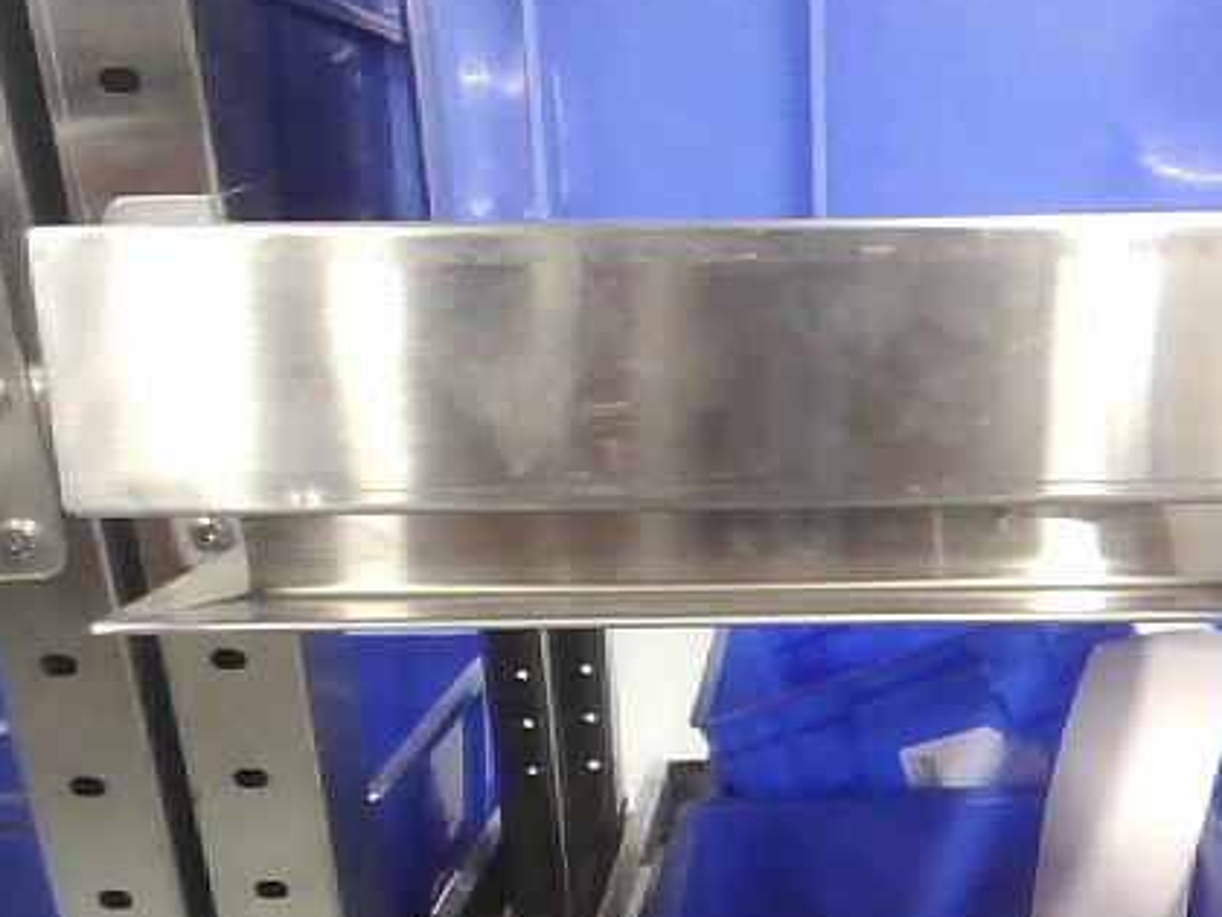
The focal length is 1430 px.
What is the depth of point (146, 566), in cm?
51.0
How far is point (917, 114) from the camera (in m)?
0.346
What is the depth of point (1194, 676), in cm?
93.5
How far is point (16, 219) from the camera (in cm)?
45.1
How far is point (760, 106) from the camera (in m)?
0.346
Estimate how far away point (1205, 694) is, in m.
0.925
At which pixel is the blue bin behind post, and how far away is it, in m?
(417, 796), 1.111 m
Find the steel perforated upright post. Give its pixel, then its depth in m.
(274, 848), 0.553 m
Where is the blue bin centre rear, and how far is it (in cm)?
(816, 705), 100.1 cm
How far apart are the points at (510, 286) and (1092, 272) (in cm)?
13.9
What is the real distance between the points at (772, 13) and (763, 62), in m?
0.011
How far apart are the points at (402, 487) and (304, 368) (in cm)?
3.7
